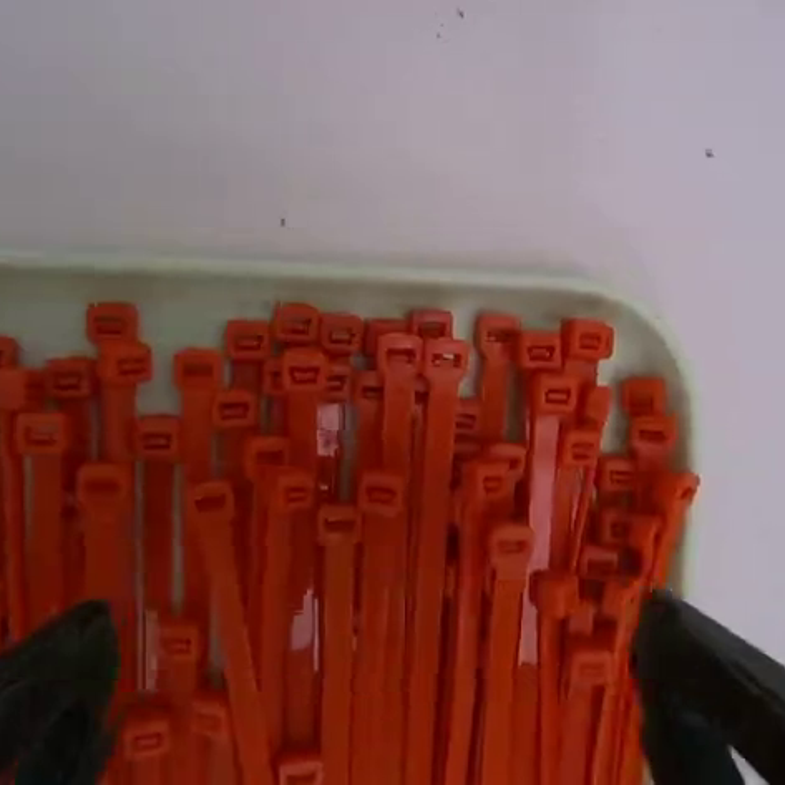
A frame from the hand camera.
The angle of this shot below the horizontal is 76°.
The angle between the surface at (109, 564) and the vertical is 77°.
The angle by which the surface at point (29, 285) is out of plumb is 88°.
